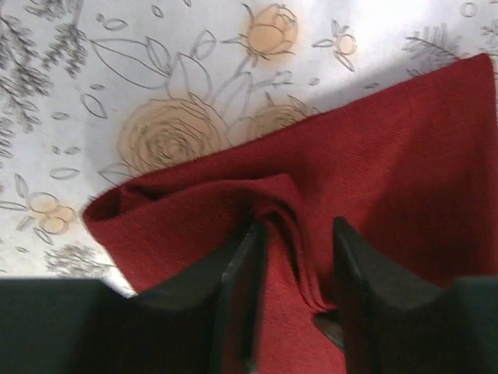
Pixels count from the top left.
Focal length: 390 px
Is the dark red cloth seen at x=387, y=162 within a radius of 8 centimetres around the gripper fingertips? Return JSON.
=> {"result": true}
